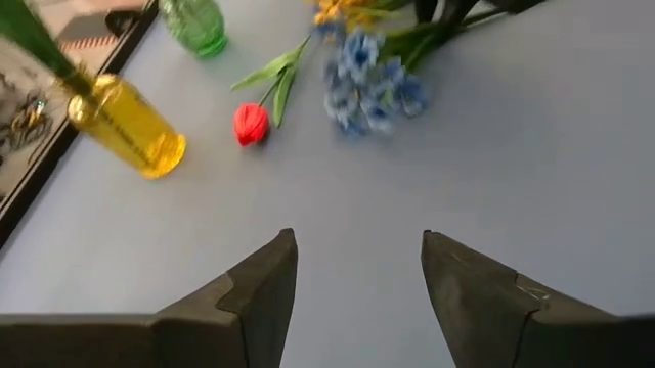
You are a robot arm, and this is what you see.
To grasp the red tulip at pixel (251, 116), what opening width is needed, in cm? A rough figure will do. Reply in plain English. My estimate is 3 cm.
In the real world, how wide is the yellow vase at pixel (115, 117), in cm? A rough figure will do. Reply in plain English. I'd say 6 cm.
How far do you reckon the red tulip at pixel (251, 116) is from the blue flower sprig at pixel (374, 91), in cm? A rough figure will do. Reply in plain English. About 12 cm, straight-line.
